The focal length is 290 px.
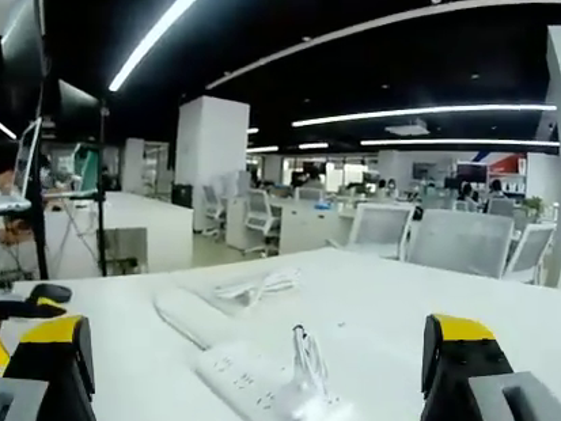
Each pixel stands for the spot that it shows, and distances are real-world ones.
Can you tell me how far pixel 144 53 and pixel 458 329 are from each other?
3.874m

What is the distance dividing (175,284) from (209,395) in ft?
1.360

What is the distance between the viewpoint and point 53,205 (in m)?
1.534

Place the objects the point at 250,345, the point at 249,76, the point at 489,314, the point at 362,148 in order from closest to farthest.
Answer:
the point at 250,345
the point at 489,314
the point at 249,76
the point at 362,148

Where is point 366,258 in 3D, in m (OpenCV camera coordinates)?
(0.338, 0.191, 1.090)

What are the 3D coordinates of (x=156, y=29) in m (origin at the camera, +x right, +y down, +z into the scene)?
(-1.259, -1.892, 2.356)

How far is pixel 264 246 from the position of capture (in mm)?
3798

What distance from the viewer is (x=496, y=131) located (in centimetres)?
394.5

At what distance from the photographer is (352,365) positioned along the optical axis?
38.6 centimetres

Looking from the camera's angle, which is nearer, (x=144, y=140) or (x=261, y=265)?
(x=261, y=265)

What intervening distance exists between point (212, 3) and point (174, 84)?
94.08 inches

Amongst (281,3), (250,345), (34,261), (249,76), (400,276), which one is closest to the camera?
(250,345)

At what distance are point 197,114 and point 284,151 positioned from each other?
1717 mm

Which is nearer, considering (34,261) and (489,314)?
(489,314)

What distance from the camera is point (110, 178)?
4.759 m

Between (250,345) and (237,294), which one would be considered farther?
(237,294)

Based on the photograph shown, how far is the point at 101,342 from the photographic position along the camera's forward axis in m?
0.360

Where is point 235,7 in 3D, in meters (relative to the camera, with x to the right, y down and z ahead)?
(-0.426, -2.099, 2.408)

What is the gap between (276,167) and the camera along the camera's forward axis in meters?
5.129

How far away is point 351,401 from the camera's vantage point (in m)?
0.302

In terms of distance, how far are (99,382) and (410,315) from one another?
1.951ft

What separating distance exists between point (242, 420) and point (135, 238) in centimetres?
220.1

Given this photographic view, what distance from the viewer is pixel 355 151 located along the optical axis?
4914mm
